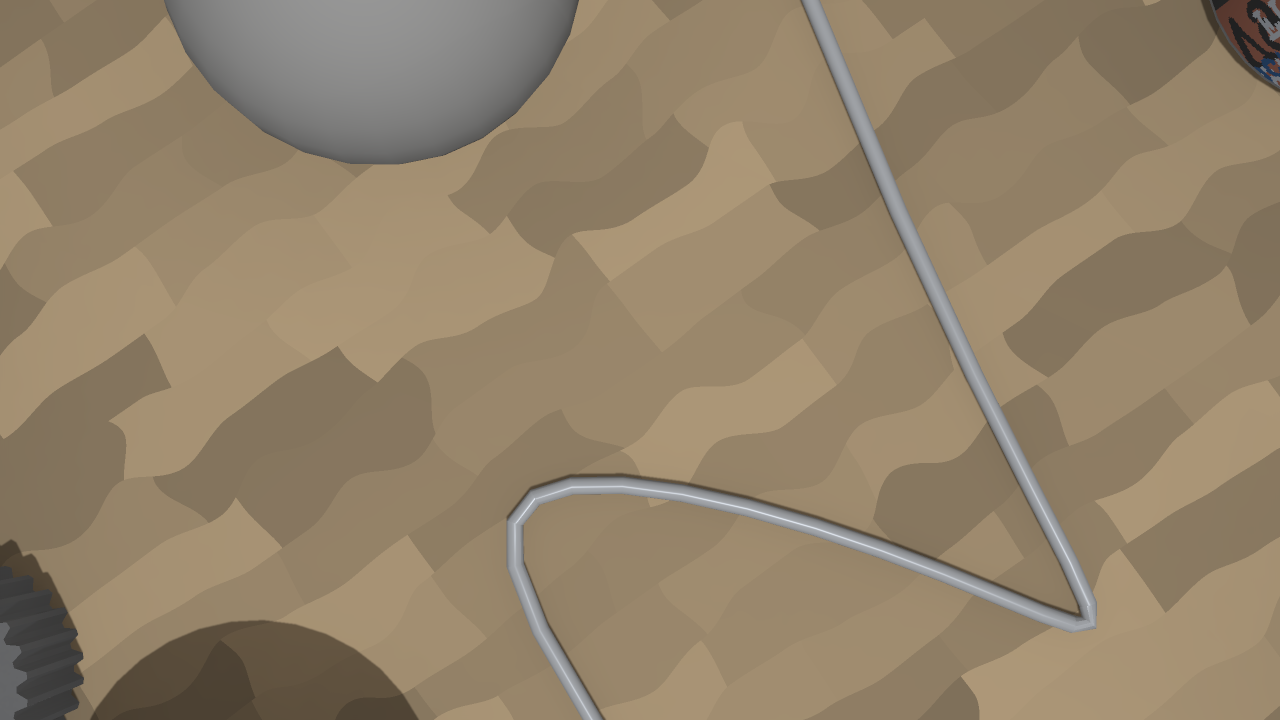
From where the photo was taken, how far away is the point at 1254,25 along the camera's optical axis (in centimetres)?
23.4

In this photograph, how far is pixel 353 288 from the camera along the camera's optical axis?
245 mm

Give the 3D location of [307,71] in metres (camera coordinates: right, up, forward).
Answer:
(-0.048, 0.041, 0.192)

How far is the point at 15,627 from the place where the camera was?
0.221m

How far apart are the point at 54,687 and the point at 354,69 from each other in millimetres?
119

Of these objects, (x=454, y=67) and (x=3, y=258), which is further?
(x=3, y=258)

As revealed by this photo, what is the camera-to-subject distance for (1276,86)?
0.244 meters

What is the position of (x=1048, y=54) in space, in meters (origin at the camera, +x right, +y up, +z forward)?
(0.075, 0.056, 0.248)

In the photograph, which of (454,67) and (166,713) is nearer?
(454,67)

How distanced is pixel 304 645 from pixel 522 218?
0.086 metres

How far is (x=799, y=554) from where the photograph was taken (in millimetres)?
242

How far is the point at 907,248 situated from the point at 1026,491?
0.048 metres

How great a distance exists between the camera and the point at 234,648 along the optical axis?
24.0cm

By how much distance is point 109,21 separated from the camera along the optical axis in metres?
0.249

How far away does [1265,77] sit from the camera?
0.243 meters

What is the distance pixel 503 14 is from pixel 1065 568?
0.448 feet

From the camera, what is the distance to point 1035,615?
23.8cm

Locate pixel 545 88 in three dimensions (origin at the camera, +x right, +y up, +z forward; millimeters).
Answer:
(-17, 50, 248)
